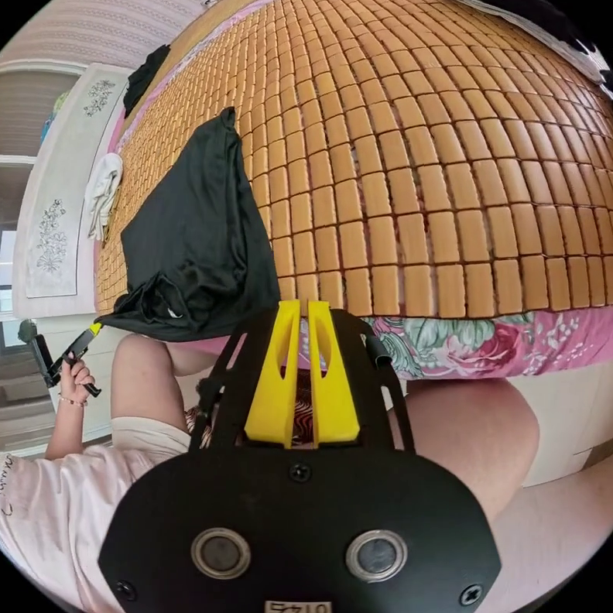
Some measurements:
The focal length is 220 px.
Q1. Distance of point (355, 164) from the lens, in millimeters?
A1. 147 millimeters

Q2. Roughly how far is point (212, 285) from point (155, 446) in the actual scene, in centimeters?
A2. 30.8 centimeters

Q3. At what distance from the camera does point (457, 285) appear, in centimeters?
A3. 12.0 centimeters

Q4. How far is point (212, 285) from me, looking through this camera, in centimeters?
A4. 22.5 centimeters

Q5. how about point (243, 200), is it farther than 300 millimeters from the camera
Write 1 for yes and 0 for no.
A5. 0

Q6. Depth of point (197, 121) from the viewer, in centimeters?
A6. 26.6 centimeters

